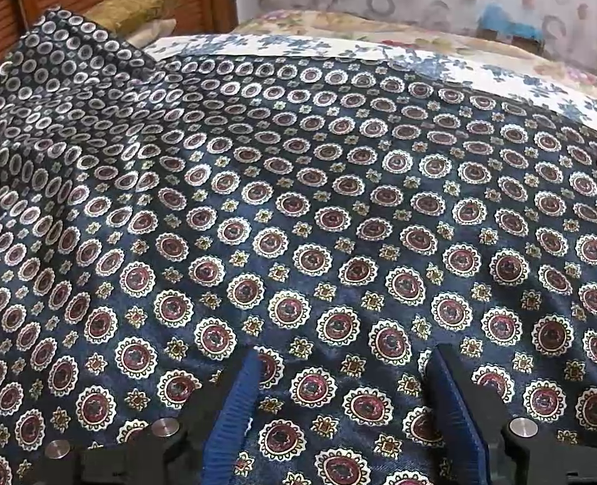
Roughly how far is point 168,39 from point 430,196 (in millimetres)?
426

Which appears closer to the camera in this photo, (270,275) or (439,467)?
(439,467)

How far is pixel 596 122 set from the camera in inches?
9.08

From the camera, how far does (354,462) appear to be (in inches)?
3.59

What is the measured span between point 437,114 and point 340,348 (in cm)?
15.5

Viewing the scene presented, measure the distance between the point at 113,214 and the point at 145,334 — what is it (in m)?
0.072

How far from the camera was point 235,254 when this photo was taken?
0.148 metres

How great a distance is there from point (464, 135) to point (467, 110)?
0.091 ft

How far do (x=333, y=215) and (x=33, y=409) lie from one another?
0.462ft

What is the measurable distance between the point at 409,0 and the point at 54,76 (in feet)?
6.290

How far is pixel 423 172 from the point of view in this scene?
173 millimetres

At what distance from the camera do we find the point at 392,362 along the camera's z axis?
11.2cm

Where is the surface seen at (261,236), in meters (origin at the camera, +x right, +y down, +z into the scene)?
(-0.015, -0.002, 0.155)

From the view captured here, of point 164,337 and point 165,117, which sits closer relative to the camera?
point 164,337

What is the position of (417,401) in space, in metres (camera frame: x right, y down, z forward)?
(0.034, 0.047, 0.103)

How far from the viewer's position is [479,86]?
268 mm

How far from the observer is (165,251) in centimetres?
14.9

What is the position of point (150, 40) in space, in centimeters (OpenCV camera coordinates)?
(-19.6, -25.5, 41.8)

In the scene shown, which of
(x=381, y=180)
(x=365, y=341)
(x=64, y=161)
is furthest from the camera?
(x=64, y=161)

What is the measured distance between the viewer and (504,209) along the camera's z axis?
14.8cm

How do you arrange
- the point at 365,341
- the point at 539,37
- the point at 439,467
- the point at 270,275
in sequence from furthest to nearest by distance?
1. the point at 539,37
2. the point at 270,275
3. the point at 365,341
4. the point at 439,467

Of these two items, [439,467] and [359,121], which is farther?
[359,121]

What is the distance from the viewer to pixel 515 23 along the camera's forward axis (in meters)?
1.444
